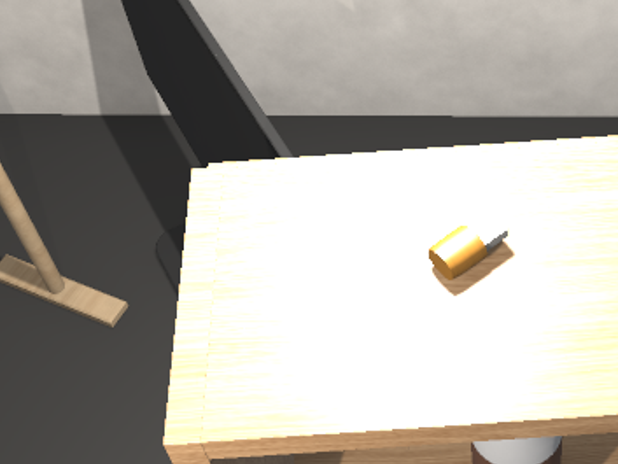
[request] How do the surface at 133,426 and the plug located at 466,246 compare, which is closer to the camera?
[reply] the plug located at 466,246
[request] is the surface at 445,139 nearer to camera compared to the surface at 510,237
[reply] no
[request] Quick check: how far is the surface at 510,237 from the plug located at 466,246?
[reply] approx. 1.3 in
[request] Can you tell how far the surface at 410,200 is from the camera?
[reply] approx. 25.9 in
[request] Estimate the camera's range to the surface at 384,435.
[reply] approx. 22.7 in
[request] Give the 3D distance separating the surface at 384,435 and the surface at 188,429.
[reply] approx. 3.7 in
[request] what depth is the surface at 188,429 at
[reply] approx. 23.2 in
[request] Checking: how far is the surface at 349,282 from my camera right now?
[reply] approx. 24.8 in
